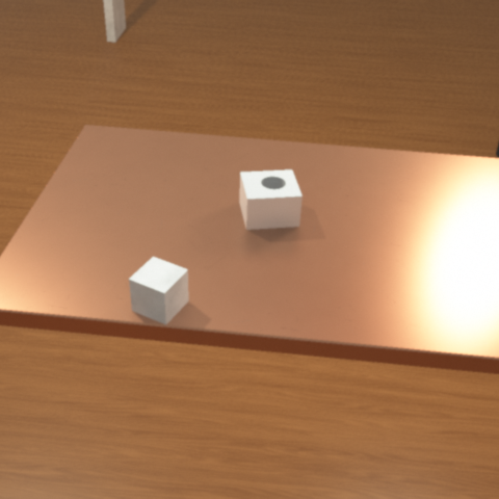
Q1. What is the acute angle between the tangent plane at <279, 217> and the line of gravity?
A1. around 0 deg

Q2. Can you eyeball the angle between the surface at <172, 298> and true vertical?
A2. around 0 deg

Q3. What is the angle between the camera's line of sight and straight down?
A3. around 53 deg

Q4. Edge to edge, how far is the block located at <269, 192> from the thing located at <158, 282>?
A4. around 18.3 cm

